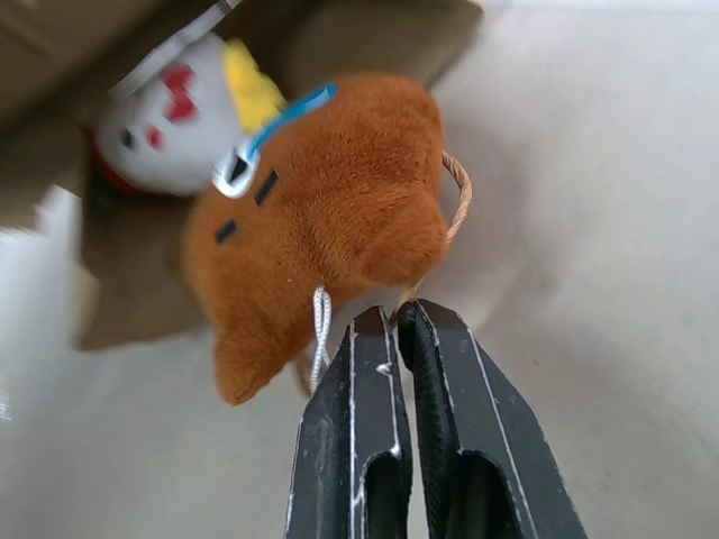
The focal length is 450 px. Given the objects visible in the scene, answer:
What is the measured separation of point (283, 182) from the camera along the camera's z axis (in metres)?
0.117

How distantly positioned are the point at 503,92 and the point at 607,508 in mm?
137

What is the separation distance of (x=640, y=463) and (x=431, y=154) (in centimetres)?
8.6

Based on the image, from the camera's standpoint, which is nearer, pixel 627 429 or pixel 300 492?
pixel 300 492

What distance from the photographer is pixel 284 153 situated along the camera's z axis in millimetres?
118

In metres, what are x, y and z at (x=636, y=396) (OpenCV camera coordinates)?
(0.066, 0.030, 0.103)

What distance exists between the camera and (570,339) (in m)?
0.116

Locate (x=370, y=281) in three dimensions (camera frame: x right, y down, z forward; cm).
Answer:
(0.4, 0.3, 10.5)

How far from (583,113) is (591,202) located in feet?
0.114

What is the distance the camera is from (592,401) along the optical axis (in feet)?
0.351

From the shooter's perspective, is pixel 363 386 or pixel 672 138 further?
pixel 672 138

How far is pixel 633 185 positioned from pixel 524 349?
57 millimetres

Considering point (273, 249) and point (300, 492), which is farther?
point (273, 249)

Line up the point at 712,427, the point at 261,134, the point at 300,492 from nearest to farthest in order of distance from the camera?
the point at 300,492, the point at 712,427, the point at 261,134

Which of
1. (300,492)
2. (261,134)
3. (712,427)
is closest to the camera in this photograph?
(300,492)

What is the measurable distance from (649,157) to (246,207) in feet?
0.381

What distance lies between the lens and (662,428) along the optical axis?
0.321 ft

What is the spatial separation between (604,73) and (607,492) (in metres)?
0.128

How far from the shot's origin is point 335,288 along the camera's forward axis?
10.9 centimetres

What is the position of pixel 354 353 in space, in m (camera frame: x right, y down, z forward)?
(0.000, 0.014, 0.077)

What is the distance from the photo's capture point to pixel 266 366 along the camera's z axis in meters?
0.116

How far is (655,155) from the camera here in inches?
4.94

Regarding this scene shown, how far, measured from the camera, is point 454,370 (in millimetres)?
70
